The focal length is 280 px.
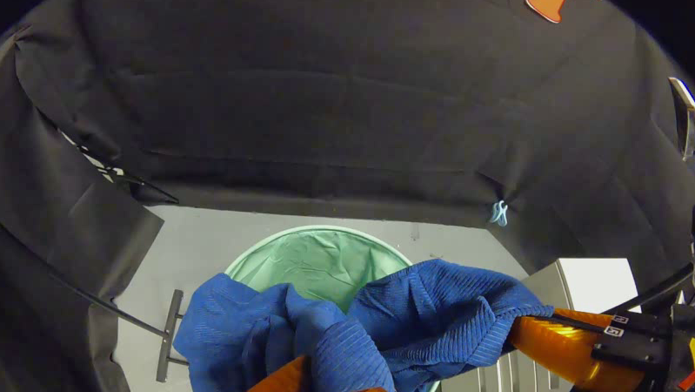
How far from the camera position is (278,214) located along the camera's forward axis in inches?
34.70

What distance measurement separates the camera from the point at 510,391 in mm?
394

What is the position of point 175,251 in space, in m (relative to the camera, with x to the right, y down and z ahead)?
(-0.518, 0.170, 0.706)

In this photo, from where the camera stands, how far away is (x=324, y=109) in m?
0.627

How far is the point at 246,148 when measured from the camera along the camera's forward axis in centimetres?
67.2

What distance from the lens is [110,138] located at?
0.513m

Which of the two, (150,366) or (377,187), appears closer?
(150,366)

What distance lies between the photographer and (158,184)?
69.7 centimetres

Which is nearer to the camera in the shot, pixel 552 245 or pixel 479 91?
pixel 479 91

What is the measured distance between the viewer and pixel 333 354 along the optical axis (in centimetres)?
10.9

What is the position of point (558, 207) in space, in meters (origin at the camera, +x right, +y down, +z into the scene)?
(0.784, 0.004, 0.820)

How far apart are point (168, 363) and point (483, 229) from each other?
4.301 ft

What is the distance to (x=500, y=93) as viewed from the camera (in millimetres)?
589

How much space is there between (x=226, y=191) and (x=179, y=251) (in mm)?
254

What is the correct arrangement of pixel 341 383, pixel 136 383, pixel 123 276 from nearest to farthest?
pixel 341 383
pixel 136 383
pixel 123 276

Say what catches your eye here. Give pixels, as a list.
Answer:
- blue garment (377, 334)
- green hamper (312, 256)

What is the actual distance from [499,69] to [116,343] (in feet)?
4.160

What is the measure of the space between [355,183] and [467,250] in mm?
604
